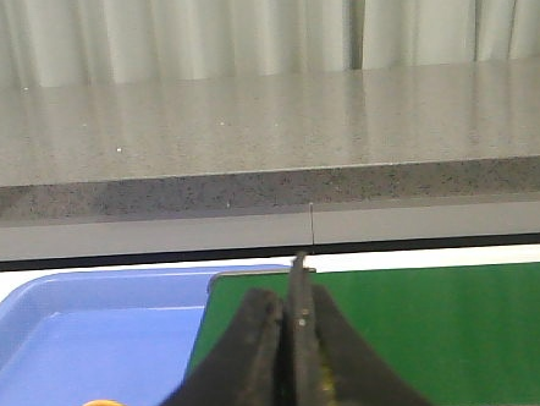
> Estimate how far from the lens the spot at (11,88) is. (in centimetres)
118.1 centimetres.
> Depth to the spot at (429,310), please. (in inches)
15.3 inches.
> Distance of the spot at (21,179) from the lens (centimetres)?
63.2 centimetres.
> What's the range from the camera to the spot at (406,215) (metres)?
0.613 metres.
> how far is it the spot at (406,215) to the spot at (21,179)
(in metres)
0.400 metres.
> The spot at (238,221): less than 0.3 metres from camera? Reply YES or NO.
NO.
